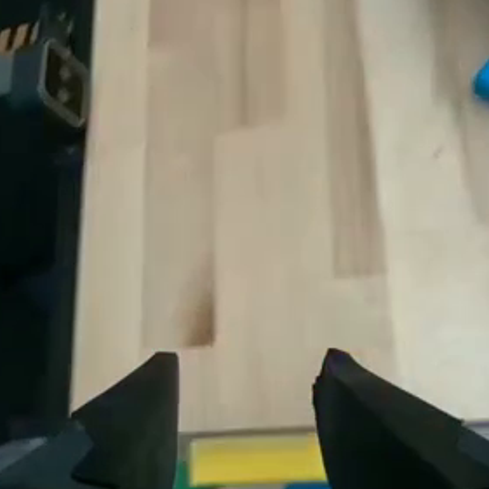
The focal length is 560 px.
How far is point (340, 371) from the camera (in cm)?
9.5
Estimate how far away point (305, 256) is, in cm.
31.1
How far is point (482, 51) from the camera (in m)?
0.304
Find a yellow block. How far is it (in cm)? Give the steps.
Pixel: (272, 460)
Endpoints: (255, 437), (257, 482)
Apparent size = √((257 − 255)² + (482 − 437)²) = 45 px
Physical size ≈ 2.0 cm
Distance = focal length × physical size / apparent size = 560 × 2.0 / 45 = 24.9 cm
